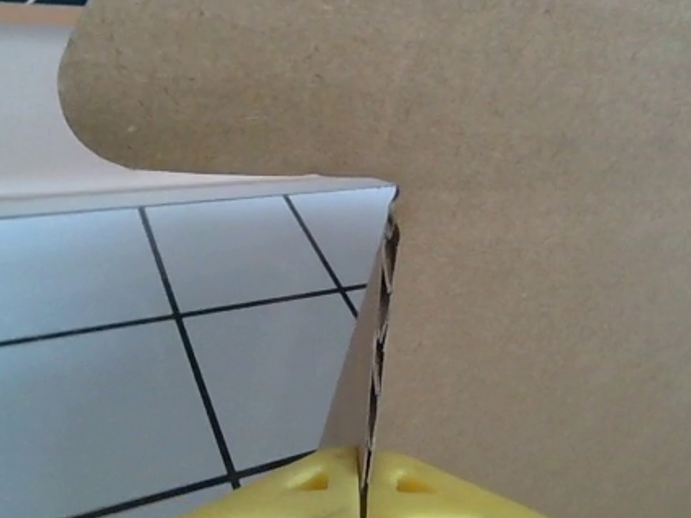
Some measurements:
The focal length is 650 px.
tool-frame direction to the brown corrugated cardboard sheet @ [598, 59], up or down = up
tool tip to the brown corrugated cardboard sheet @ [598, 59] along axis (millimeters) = 28
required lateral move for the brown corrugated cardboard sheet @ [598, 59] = right
